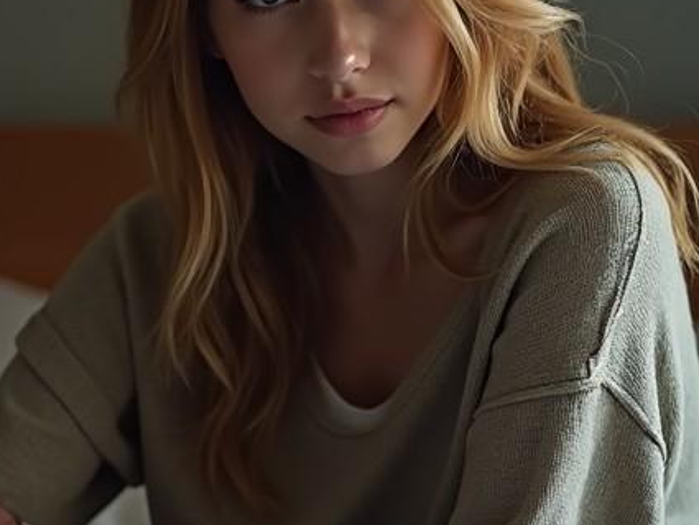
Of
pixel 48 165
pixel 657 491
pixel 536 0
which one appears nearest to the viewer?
pixel 657 491

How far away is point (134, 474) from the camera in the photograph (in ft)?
4.49

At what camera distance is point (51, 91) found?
265 centimetres

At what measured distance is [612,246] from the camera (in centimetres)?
115

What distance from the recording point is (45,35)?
2651 millimetres

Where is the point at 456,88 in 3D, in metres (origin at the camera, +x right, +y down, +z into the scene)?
(0.08, -0.13, 1.26)

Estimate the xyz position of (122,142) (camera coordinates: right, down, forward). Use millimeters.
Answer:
(-339, -180, 2510)

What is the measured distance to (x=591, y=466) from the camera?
1091 mm

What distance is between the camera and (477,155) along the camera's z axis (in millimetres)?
1282

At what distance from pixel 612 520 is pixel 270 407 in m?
0.30

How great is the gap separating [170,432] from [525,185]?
1.10 feet

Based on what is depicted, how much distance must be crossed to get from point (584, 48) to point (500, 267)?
4.57 ft

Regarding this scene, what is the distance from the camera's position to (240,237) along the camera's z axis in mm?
1358

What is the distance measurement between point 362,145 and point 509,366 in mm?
206

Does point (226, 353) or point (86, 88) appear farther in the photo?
point (86, 88)

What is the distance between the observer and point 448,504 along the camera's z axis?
3.83 ft

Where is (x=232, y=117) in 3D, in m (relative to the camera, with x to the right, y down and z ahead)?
(-0.10, -0.12, 1.39)

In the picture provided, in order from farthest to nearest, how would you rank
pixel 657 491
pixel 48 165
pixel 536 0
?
pixel 48 165
pixel 536 0
pixel 657 491

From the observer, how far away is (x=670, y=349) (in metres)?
1.15

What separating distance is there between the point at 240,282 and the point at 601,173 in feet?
0.99

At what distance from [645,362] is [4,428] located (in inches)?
19.3

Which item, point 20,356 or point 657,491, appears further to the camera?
point 20,356
